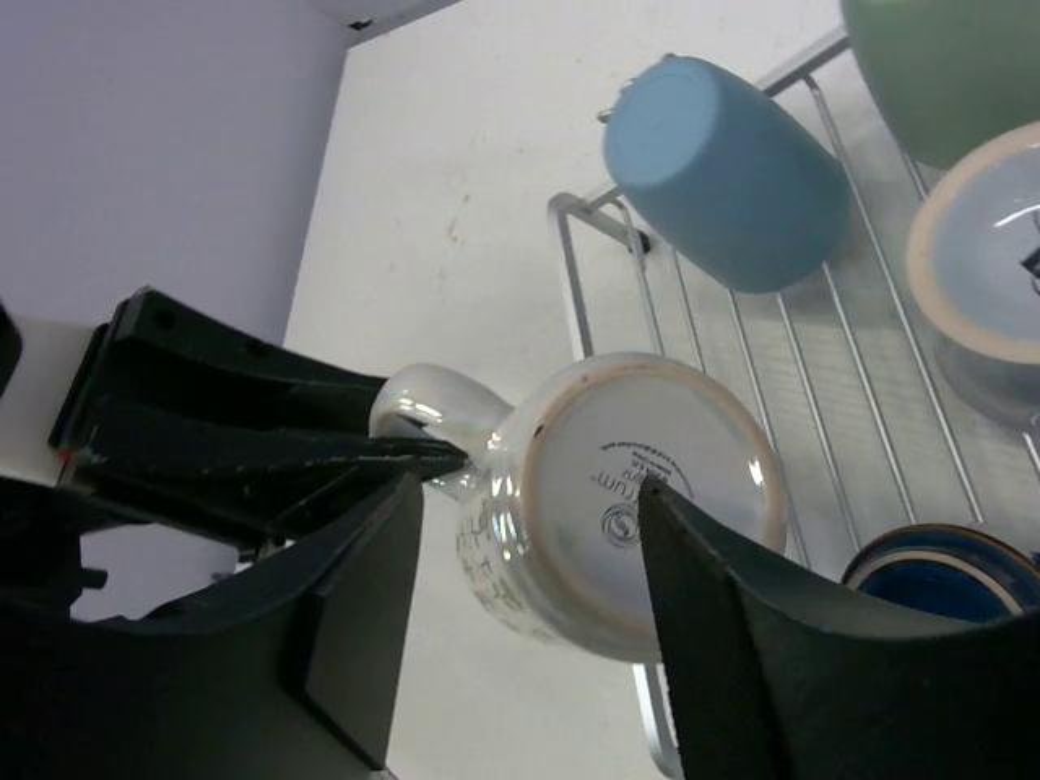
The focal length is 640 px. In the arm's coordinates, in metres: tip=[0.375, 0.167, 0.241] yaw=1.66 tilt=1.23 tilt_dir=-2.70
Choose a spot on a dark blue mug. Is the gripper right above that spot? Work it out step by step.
Dark blue mug: at (959, 572)
Where the gripper would land: (620, 485)
Offset right in the image ≈ 0.063 m
Offset up in the image ≈ -0.024 m
Image right, in the arm's axes = (cos(yaw), sin(yaw)) = (cos(1.66), sin(1.66)) = (-0.089, 0.996)
Image up, in the arm's axes = (-sin(yaw), cos(yaw)) = (-0.996, -0.089)
Move = offset right · image right + offset up · image up = 0.063 · (-0.089, 0.996) + (-0.024) · (-0.996, -0.089) = (0.018, 0.065) m
Target = tip + move = (0.375, 0.167) + (0.018, 0.065) = (0.393, 0.232) m
Distance to move = √(0.018² + 0.065²) = 0.067 m
Lined up (within 0.02 m)? 0.067 ≥ 0.02, so no
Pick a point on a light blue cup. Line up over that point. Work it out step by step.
Light blue cup: at (712, 163)
Where the gripper would land: (620, 485)
Offset right in the image ≈ 0.008 m
Offset up in the image ≈ 0.119 m
Image right, in the arm's axes = (cos(yaw), sin(yaw)) = (cos(1.66), sin(1.66)) = (-0.089, 0.996)
Image up, in the arm's axes = (-sin(yaw), cos(yaw)) = (-0.996, -0.089)
Move = offset right · image right + offset up · image up = 0.008 · (-0.089, 0.996) + 0.119 · (-0.996, -0.089) = (-0.119, -0.003) m
Target = tip + move = (0.375, 0.167) + (-0.119, -0.003) = (0.256, 0.164) m
Distance to move = √((-0.119)² + (-0.003)²) = 0.119 m
Lined up before the move (within 0.02 m)? 0.119 ≥ 0.02, so no
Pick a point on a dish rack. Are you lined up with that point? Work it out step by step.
Dish rack: at (883, 450)
Where the gripper would land: (620, 485)
Offset right in the image ≈ 0.013 m
Offset up in the image ≈ 0.028 m
Image right, in the arm's axes = (cos(yaw), sin(yaw)) = (cos(1.66), sin(1.66)) = (-0.089, 0.996)
Image up, in the arm's axes = (-sin(yaw), cos(yaw)) = (-0.996, -0.089)
Move = offset right · image right + offset up · image up = 0.013 · (-0.089, 0.996) + 0.028 · (-0.996, -0.089) = (-0.029, 0.010) m
Target = tip + move = (0.375, 0.167) + (-0.029, 0.010) = (0.346, 0.177) m
Distance to move = √((-0.029)² + 0.010²) = 0.031 m
Lined up (within 0.02 m)? 0.031 ≥ 0.02, so no
